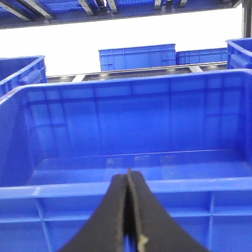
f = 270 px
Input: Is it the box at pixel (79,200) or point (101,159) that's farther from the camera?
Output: Probably point (101,159).
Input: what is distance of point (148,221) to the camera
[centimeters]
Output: Maybe 7.8 centimeters.
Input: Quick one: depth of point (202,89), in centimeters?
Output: 50.0 centimeters, roughly.
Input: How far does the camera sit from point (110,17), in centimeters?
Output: About 208.5 centimeters.
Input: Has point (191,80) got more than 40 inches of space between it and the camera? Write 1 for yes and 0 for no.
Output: 0
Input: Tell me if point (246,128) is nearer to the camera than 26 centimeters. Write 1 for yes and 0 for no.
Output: 0
